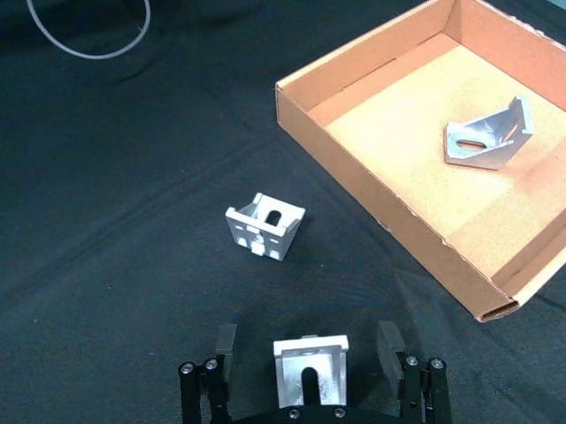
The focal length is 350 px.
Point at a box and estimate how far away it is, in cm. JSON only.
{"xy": [370, 108], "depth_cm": 28.5}
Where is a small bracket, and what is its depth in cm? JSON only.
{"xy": [484, 141], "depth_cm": 25.9}
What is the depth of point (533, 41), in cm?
27.7
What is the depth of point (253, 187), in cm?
25.1
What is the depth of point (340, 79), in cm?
28.2
